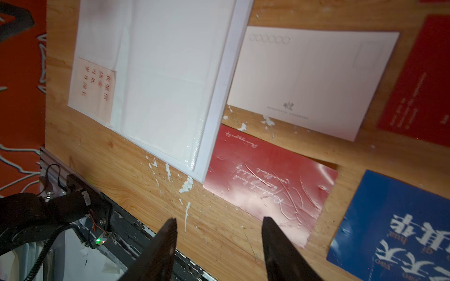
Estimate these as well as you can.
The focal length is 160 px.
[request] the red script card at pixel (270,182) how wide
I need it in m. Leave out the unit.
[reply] 0.092
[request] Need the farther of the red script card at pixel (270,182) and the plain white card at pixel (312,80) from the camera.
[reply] red script card
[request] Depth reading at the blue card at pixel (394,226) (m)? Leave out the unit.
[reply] 0.147
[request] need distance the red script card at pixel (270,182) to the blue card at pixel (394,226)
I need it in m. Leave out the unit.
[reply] 0.115
